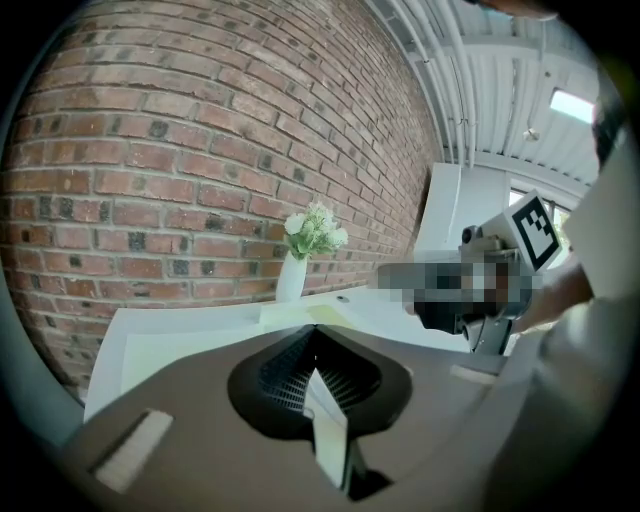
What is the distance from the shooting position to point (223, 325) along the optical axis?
304 mm

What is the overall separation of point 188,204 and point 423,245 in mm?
1574

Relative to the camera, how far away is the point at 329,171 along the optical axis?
0.471 metres

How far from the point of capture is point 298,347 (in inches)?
3.35

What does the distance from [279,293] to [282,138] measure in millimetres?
423

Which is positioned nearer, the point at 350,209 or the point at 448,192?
the point at 350,209

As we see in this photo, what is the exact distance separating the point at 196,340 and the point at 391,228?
1077mm

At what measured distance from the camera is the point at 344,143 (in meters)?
0.470

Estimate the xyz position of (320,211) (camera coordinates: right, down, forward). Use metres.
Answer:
(0.007, -0.090, 0.314)

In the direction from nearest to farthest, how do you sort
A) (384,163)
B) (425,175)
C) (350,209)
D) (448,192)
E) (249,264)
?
(249,264) → (350,209) → (384,163) → (448,192) → (425,175)

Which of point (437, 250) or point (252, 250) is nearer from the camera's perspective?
point (252, 250)

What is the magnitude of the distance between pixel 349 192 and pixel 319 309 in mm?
447

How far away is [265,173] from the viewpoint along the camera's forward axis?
345 millimetres

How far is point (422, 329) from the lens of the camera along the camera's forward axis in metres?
0.525

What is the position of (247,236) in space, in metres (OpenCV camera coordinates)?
(-0.181, -0.045, 0.370)

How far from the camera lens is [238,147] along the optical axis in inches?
11.03

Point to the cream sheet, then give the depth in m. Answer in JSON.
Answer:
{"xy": [199, 344], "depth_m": 0.228}

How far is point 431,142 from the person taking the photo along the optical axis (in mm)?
1142
